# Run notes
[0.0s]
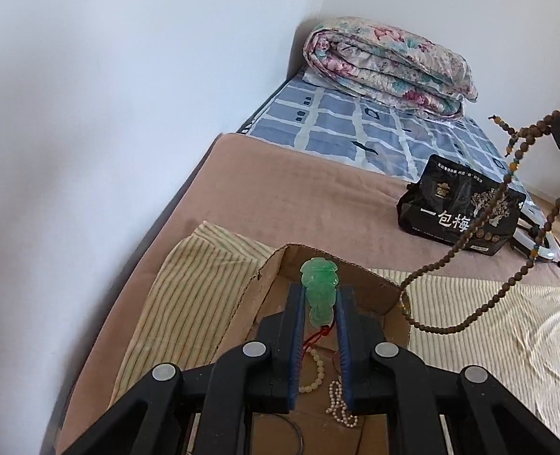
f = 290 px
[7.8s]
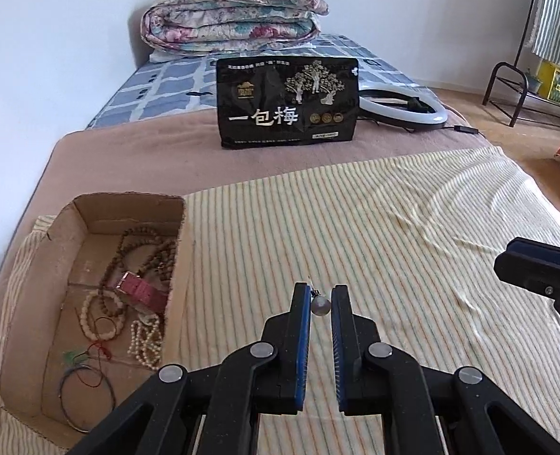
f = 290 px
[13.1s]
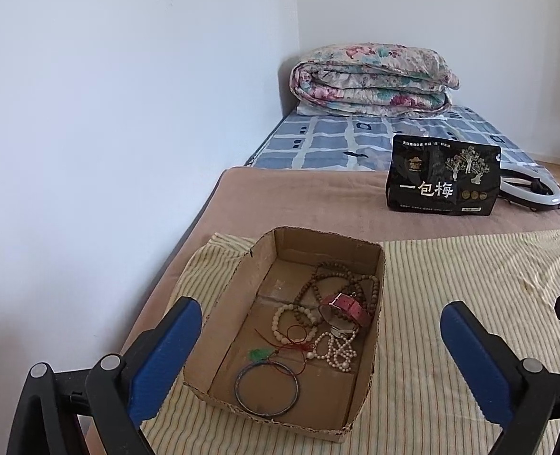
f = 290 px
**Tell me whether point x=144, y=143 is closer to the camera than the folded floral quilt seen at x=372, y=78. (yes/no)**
yes

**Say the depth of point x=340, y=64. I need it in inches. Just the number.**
41.3

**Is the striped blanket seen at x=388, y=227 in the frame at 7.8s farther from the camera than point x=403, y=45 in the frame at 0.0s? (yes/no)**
no

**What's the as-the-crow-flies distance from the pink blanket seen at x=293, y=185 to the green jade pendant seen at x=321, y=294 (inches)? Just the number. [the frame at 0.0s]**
16.8

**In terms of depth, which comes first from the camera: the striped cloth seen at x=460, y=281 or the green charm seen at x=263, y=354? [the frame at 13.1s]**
green charm

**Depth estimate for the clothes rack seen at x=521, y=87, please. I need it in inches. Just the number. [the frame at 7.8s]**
49.4

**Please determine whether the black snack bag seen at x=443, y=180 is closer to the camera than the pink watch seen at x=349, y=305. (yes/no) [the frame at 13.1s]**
no

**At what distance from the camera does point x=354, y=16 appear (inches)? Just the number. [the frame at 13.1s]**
50.5

